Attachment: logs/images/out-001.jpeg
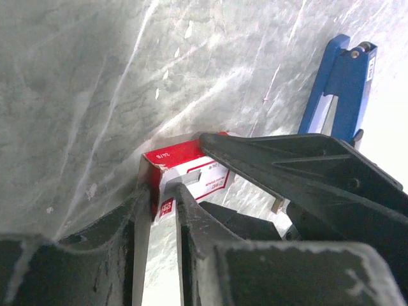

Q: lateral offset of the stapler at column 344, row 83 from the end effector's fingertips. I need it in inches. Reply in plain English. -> Estimate: 6.2 inches to the right.
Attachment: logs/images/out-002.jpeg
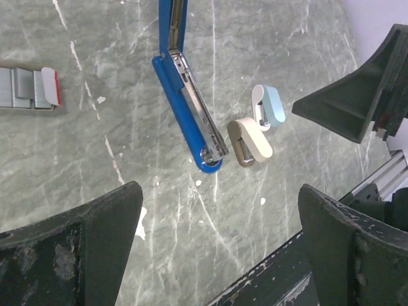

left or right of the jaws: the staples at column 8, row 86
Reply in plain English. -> I'm going with left.
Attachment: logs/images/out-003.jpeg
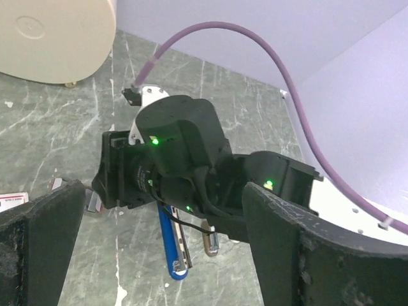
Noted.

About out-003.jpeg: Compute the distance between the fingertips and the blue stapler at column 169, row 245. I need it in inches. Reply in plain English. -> I estimate 14.1 inches.
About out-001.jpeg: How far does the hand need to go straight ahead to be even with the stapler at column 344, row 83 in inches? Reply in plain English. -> 5.0 inches or so.
